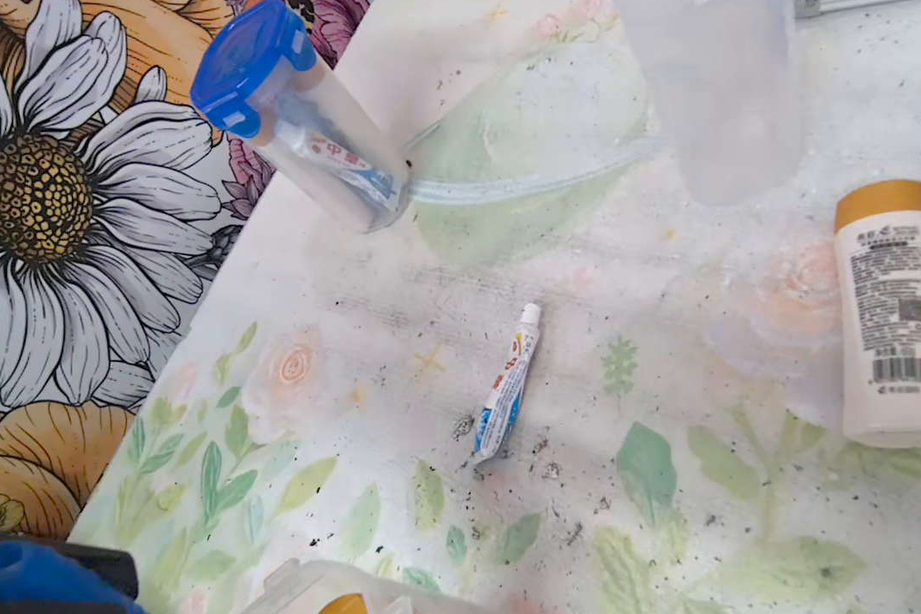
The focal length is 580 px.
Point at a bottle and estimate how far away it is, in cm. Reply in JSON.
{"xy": [896, 364], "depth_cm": 24.1}
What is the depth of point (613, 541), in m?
0.30
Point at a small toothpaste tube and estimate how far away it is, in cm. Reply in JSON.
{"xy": [502, 407], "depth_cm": 33.9}
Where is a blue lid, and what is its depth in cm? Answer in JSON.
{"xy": [262, 39], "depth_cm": 35.9}
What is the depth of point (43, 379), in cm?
54.4
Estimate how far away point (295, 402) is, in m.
0.45
